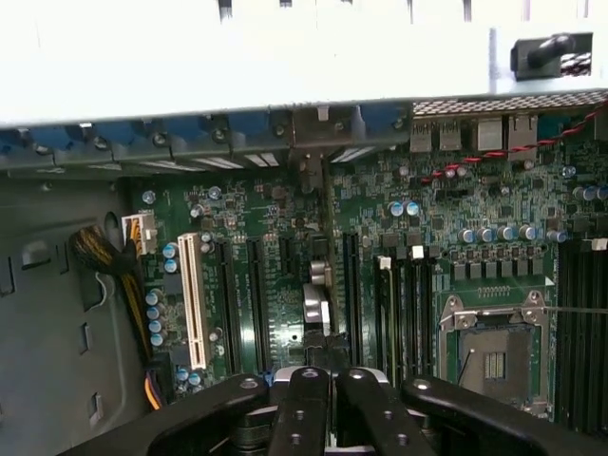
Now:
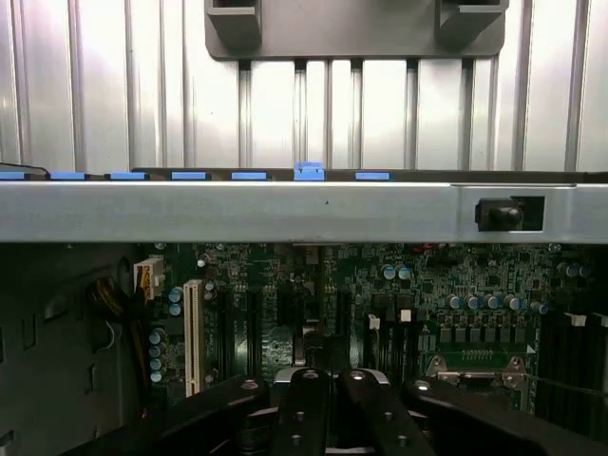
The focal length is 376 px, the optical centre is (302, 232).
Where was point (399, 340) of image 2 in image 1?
[411, 281]
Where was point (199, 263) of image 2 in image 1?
[193, 213]
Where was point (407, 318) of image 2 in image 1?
[419, 255]
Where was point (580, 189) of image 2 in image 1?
out of view
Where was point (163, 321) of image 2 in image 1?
[160, 281]
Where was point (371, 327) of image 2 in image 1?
[382, 267]
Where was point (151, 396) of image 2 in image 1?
[153, 361]
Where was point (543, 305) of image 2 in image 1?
[561, 233]
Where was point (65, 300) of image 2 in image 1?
[46, 248]
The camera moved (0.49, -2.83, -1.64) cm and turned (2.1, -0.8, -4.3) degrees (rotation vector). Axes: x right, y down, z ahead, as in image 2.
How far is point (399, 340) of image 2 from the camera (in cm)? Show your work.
In image 1: (411, 281)
Lens distortion: small
Without the rotation = (411, 281) rotated by (-2.1, 0.8, 4.3) degrees = (413, 304)
Shift in y = 304 - 340 = -36 px
Pixels from centre = 304 - 232 = 72 px
Depth = (focal length * move down - pixels from centre * move ahead) / shift = (376 * (-2.83) - 72 * (-1.64)) / (-36) = (-1064.08 - (-118.08)) / (-36) = -946 / (-36) = 26.3 cm
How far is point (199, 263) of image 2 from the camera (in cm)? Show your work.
In image 1: (193, 213)
Lens distortion: small
Without the rotation = (193, 213) rotated by (-2.1, 0.8, 4.3) degrees = (200, 219)
Shift in y = 219 - 263 = -44 px
Pixels from centre = 219 - 232 = -13 px
Depth = (focal length * move down - pixels from centre * move ahead) / shift = (376 * (-2.83) - (-13) * (-1.64)) / (-44) = (-1064.08 - 21.32) / (-44) = -1085.4 / (-44) = 24.7 cm
